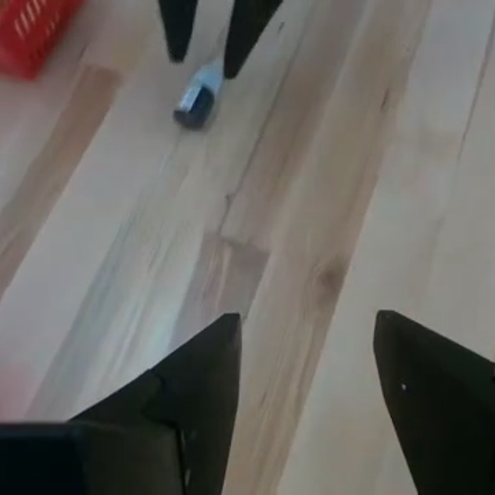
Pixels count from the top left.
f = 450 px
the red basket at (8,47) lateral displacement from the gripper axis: Left 16.6 cm
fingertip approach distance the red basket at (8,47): 18.9 cm
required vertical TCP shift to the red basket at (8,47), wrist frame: Up 8.0 cm
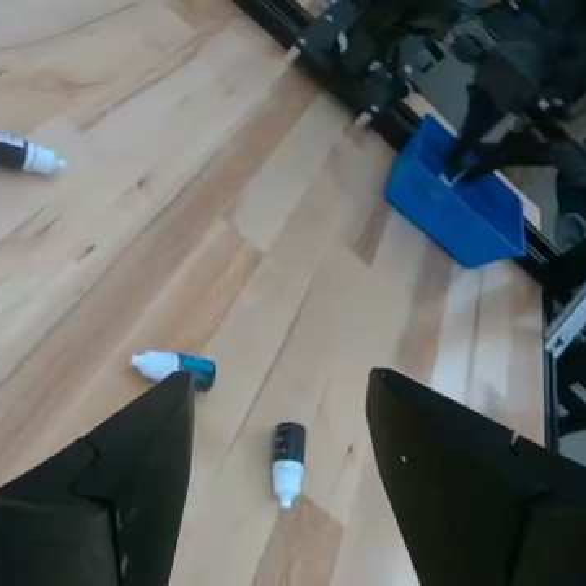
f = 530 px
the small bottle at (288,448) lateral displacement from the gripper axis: Right 1.9 cm
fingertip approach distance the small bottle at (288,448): 16.7 cm
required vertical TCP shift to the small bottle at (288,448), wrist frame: Down 13.5 cm
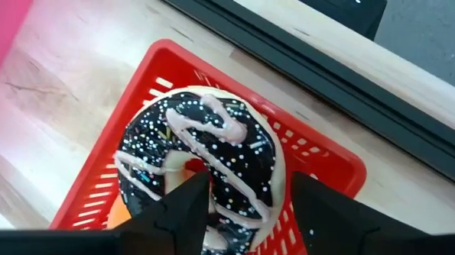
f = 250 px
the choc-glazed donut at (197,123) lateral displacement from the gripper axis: Left 2.2 cm
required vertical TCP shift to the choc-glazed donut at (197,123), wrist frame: Up 2.7 cm
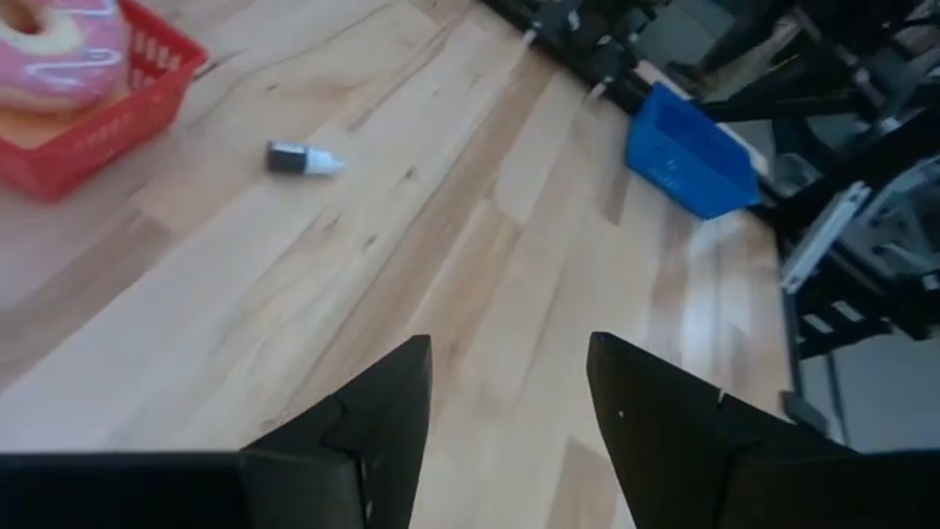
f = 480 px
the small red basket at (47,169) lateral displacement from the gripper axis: Left 20.8 cm
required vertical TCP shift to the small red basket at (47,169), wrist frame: Up 2.4 cm
